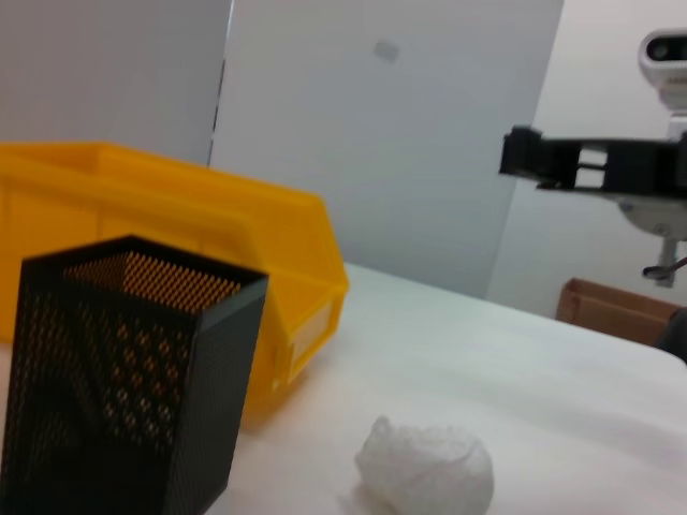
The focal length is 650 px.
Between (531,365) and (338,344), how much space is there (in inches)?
6.95

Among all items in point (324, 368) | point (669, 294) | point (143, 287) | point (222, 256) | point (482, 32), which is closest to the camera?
point (143, 287)

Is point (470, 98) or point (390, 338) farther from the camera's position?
point (470, 98)

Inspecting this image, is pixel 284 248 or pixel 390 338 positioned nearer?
pixel 284 248

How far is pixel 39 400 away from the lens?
0.809 ft

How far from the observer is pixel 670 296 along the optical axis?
2669mm

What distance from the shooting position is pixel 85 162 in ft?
1.595

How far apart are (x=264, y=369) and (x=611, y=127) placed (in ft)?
8.056

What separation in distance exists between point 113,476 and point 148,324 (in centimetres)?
6.1

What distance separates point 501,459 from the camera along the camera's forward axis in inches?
15.65

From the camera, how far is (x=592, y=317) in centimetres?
234.5

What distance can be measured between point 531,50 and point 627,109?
1882 millimetres

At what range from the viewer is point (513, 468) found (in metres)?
0.392

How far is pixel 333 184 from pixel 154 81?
0.268 m

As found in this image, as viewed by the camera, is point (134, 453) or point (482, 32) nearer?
point (134, 453)

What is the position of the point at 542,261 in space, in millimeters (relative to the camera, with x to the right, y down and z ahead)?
(838, 2, 2666)

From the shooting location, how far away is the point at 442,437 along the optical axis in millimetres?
319

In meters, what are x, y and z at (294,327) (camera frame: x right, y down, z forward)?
(-0.024, 0.038, 0.374)

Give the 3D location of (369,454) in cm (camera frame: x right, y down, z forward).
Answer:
(1.7, 9.6, 32.4)

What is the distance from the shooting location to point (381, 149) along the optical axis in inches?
33.54

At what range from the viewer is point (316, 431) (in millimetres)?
384

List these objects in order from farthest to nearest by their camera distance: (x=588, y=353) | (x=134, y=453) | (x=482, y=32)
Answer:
(x=482, y=32), (x=588, y=353), (x=134, y=453)
